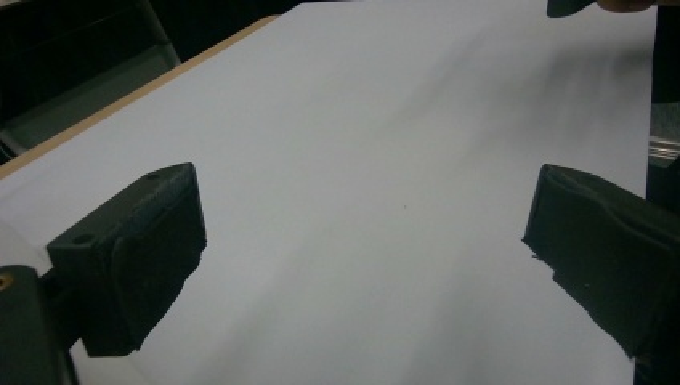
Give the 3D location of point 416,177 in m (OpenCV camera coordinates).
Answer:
(0.051, -0.011, 0.234)

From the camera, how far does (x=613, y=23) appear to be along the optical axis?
0.351 m

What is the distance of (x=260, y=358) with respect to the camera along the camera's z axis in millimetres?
163

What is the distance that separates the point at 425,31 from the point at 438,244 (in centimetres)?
32.9

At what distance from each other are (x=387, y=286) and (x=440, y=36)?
0.338 meters

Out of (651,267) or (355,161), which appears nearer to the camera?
(651,267)

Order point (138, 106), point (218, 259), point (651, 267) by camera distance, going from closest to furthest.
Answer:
point (651, 267) → point (218, 259) → point (138, 106)

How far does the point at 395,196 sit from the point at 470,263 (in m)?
0.066

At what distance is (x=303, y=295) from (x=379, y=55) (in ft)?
1.008

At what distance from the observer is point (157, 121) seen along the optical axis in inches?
14.97

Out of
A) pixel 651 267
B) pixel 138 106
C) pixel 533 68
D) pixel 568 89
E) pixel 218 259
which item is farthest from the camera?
pixel 138 106

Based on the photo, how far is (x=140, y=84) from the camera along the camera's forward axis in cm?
166.6

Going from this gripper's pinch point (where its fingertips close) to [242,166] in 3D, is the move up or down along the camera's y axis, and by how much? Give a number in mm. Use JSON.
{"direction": "up", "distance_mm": 24}

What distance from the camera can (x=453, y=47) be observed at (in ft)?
1.231

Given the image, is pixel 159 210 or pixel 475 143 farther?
pixel 475 143

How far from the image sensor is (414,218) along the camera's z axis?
0.208 metres

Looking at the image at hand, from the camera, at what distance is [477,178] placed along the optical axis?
0.223 meters

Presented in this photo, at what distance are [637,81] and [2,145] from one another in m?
1.836

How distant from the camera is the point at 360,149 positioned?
270 millimetres

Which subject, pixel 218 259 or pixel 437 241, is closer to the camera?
pixel 437 241

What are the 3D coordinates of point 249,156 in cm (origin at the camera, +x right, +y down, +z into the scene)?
(-7.6, -3.1, 29.2)

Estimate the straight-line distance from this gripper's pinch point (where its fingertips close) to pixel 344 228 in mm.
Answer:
103

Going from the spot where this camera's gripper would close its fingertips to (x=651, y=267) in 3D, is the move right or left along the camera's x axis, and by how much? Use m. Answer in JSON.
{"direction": "right", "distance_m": 0.045}

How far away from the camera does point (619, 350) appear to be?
13.7 centimetres

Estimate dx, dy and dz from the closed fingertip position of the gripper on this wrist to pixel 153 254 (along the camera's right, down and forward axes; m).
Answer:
(-0.049, 0.011, -0.040)

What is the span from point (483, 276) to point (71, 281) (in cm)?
16.4

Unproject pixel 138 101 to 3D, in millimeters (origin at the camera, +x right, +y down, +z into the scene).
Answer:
(-252, -114, 434)
